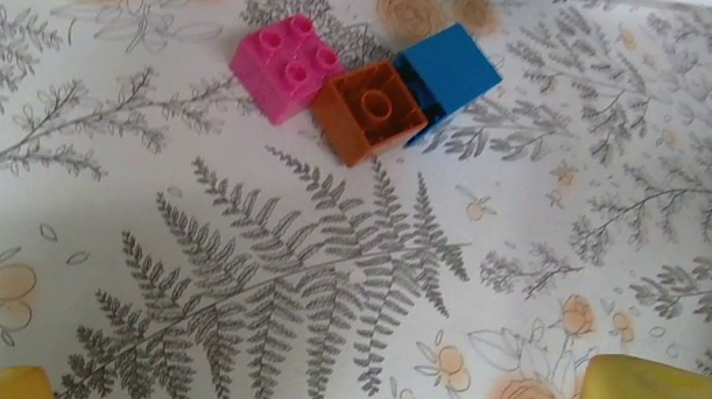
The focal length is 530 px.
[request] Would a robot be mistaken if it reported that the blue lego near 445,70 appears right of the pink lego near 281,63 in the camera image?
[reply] no
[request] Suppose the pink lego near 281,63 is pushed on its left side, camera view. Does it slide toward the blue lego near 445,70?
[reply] yes
